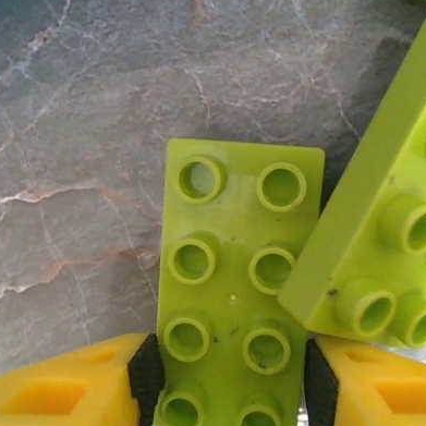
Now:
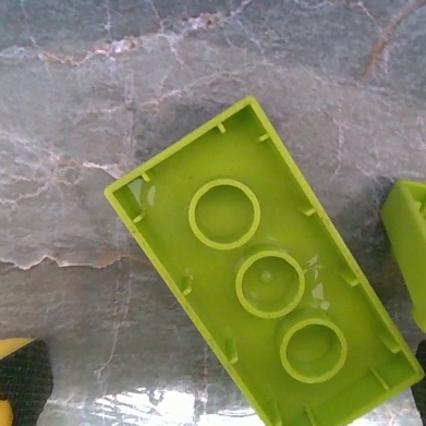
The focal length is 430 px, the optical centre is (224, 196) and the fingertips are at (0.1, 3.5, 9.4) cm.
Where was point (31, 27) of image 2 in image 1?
out of view
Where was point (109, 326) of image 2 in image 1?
[78, 327]
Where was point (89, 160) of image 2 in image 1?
[3, 196]
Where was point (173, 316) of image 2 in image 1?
[125, 300]
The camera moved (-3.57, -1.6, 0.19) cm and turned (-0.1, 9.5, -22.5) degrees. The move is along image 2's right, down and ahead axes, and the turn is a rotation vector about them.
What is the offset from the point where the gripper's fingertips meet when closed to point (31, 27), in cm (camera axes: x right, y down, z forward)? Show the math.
Match in image 1: out of view, so can't triangulate
Depth ≈ 8.6 cm
Right of the camera = (x - centre x) × depth / focal length = (31 - 224) × 8.6 / 430 = -3.9 cm
Down from the camera = (y - centre y) × depth / focal length = (27 - 196) × 8.6 / 430 = -3.4 cm
Offset = (right, down, depth) - fingertips = (-3.9, -3.4, 8.6) - (0.1, 3.5, 9.4) = (-4.0, -6.9, -0.8) cm
Is that point where the fingertips would close? no
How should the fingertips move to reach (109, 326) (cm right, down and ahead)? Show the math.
Match in image 1: (78, 327)
Lens distortion: small
Without the rotation = (78, 327) rotated by (0.1, -9.5, 22.5) degrees = (-49, 251)
Disparity in x = -49 - 109 = -158 px
Pixels from centre = -49 - 224 = -273 px
Depth = (focal length × move right - pixels from centre × move ahead) / disparity = (430 × (-3.57) - (-273) × 0.19) / (-158) = (-1535.1 - (-51.87)) / (-158) = -1483.23 / (-158) = 9.4 cm
Right of the camera = (x - centre x) × depth / focal length = (109 - 224) × 9.4 / 430 = -2.5 cm
Down from the camera = (y - centre y) × depth / focal length = (326 - 196) × 9.4 / 430 = 2.8 cm
Offset = (right, down, depth) - fingertips = (-2.5, 2.8, 9.4) - (0.1, 3.5, 9.4) = (-2.6, -0.7, 0.0) cm
Is that point where the fingertips would close? maybe
